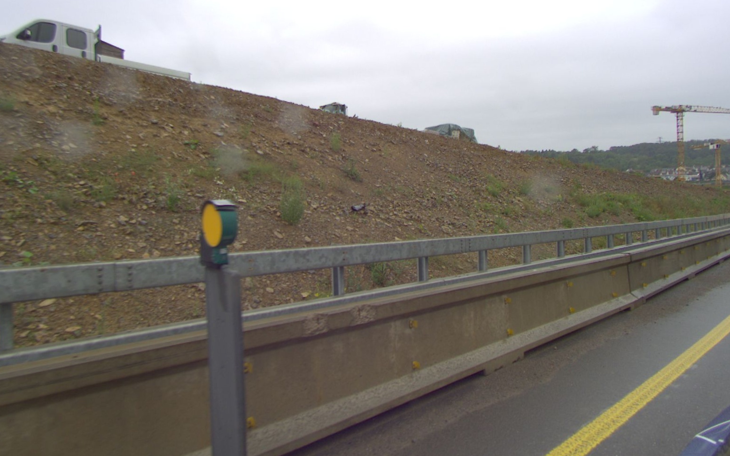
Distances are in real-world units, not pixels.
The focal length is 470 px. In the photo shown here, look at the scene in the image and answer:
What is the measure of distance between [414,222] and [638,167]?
4389 cm

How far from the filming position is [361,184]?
514 inches

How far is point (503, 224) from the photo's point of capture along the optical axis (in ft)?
47.6

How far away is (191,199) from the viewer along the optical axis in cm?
794

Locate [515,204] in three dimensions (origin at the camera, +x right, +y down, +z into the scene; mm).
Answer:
(5625, -874, 17915)

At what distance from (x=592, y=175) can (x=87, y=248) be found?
33.5 meters

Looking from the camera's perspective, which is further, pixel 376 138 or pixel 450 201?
pixel 376 138

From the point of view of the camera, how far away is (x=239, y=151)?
35.7 feet

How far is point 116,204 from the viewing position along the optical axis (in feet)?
23.4

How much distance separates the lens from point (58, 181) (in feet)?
23.2

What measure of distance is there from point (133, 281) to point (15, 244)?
2228mm

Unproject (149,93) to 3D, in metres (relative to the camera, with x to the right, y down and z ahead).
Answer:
(-5.41, -3.25, 11.26)

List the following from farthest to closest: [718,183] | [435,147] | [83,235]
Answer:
[718,183] > [435,147] > [83,235]

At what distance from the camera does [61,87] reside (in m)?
9.48

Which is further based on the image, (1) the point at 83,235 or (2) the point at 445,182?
(2) the point at 445,182

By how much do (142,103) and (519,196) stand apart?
50.3 feet

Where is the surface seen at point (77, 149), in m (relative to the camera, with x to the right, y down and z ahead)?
(-5.13, -1.34, 7.97)

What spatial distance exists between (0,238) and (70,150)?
288 cm

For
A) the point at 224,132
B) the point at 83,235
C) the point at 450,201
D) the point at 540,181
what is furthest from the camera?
the point at 540,181

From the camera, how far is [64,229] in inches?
238

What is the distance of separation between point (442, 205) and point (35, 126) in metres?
10.5

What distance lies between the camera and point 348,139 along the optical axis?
626 inches

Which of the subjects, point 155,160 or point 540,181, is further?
point 540,181
